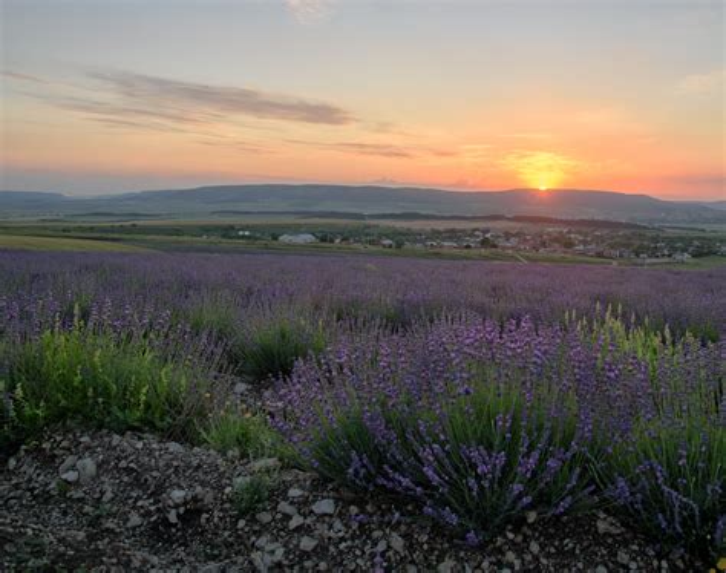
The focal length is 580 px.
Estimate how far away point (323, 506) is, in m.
2.824
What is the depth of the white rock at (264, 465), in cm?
326.7
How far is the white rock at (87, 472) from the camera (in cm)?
330.8
